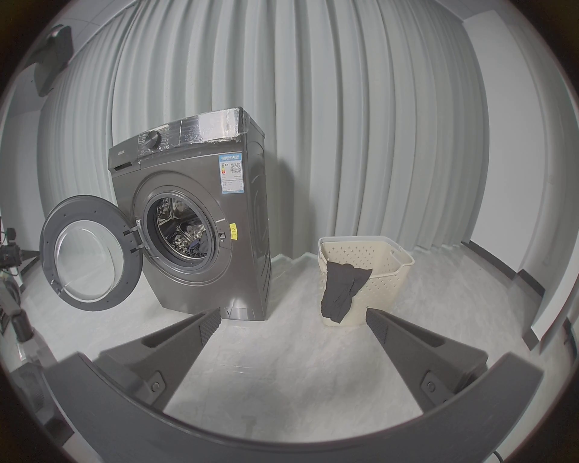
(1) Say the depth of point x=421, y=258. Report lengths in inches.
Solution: Looks like 43.9 inches.
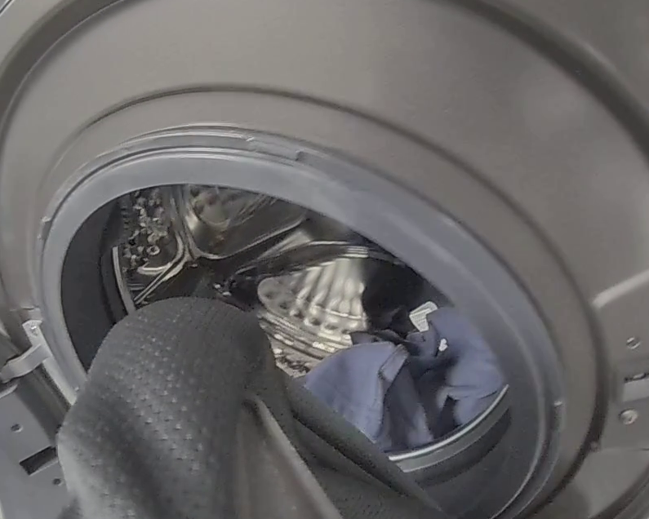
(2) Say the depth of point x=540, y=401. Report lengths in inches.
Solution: Looks like 7.0 inches.
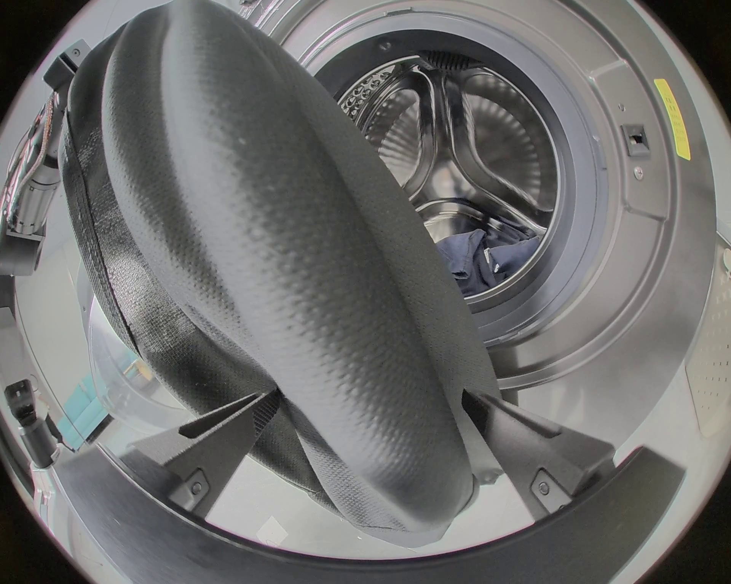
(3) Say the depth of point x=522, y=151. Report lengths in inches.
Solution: Looks like 10.4 inches.
